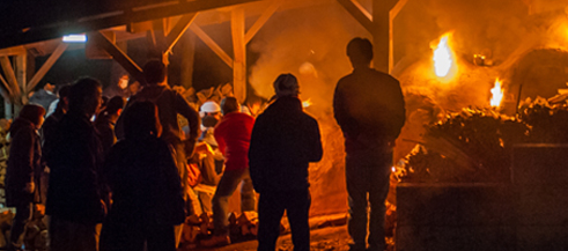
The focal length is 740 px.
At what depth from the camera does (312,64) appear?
18726 millimetres

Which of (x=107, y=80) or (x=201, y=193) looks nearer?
(x=201, y=193)

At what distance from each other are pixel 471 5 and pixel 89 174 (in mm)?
13155

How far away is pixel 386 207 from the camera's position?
7814 millimetres

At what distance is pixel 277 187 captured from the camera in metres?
5.83

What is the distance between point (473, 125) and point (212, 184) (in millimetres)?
4763

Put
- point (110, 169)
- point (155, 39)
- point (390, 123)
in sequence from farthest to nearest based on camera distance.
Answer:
point (155, 39) > point (390, 123) > point (110, 169)

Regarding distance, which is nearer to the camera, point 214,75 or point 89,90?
point 89,90

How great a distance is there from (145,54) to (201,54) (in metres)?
1.48

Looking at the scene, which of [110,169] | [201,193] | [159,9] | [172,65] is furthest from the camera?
[172,65]

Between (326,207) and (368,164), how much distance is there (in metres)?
5.55

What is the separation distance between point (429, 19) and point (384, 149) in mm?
11783

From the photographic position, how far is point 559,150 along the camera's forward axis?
21.6 ft

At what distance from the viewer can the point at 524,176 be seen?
661 centimetres

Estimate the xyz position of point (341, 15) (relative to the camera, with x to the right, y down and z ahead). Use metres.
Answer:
(1.46, -2.76, 18.56)

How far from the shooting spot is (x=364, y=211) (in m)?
6.51

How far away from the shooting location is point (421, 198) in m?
6.59

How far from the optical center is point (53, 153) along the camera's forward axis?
568cm

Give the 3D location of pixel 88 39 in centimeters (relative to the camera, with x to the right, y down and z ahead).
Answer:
(-309, -135, 1187)

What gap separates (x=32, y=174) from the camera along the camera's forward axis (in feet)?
24.9

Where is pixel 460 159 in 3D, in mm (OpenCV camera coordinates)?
(1735, 329, 7141)

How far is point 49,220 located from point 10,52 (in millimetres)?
11222
